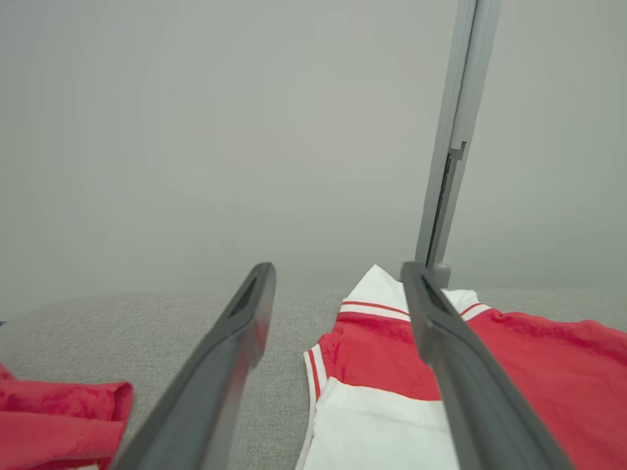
Do you think point (477, 322) or the garment at (549, 386) is closer to the camera?
The garment at (549, 386)
Do you think point (535, 361) or point (564, 190) is closer to the camera?
Point (535, 361)
Do you think point (587, 52) or point (200, 417) is closer to the camera?
Point (200, 417)
Find the distance between point (190, 153) and the camera.
Approx. 61.9 cm
How far does point (575, 237) lie from the point of view of this shot?
Approx. 66.5 cm
So how far is the garment at (549, 386) from point (200, 417)?
Approx. 26.0 cm
What distance separates point (535, 361) from point (587, 52)?
Approx. 60.4 cm
Distance from point (190, 153) to point (575, 237)?
Approx. 83.9 cm
